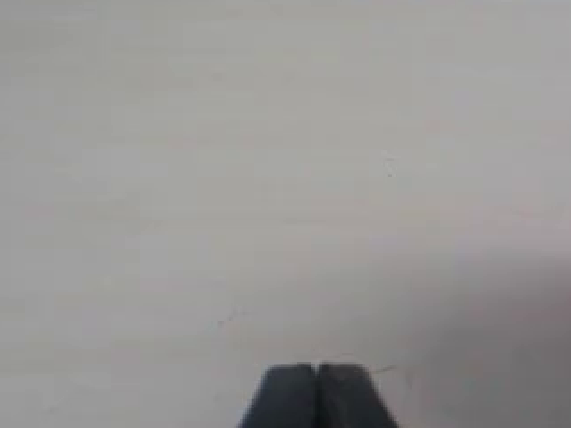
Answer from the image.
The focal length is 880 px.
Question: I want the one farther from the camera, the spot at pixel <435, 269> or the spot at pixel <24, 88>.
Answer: The farther one is the spot at pixel <24, 88>.

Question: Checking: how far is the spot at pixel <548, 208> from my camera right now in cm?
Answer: Roughly 45.1 cm from the viewpoint.

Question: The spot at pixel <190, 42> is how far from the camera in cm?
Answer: Roughly 59.6 cm from the viewpoint.

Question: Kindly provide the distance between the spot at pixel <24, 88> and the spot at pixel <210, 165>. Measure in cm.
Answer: The distance is about 14.1 cm.

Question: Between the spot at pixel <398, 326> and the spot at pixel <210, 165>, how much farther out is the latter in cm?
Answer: By about 9.7 cm.

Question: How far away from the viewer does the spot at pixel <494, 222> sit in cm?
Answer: Roughly 44.1 cm from the viewpoint.

